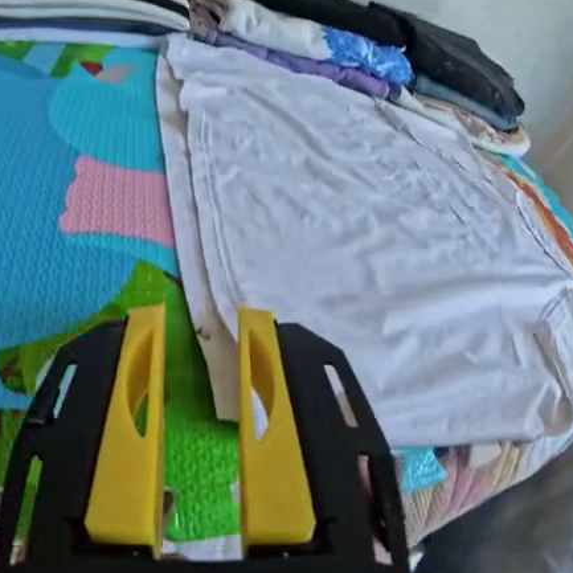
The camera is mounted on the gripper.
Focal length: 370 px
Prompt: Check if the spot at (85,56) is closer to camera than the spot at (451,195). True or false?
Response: true

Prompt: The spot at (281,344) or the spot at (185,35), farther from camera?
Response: the spot at (185,35)

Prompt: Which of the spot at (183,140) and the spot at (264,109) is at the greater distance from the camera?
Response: the spot at (264,109)

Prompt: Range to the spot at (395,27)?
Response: 675 mm

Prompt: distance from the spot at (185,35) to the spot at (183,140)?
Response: 291 mm

